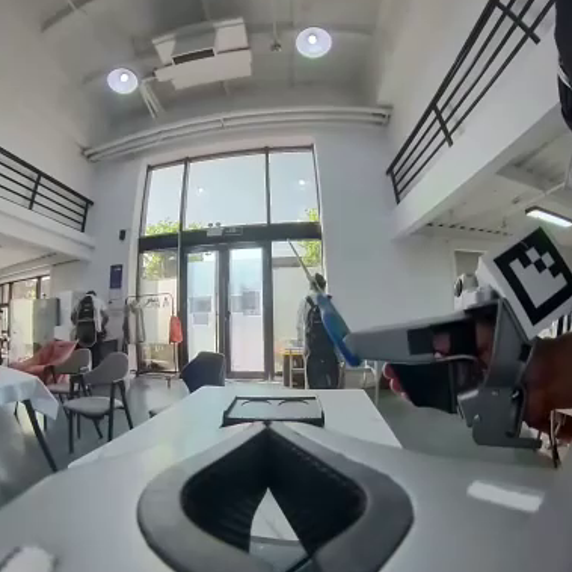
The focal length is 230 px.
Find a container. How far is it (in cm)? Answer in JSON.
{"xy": [273, 412], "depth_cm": 56.0}
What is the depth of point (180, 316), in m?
4.061
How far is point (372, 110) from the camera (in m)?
3.290
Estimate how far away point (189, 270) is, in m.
4.152
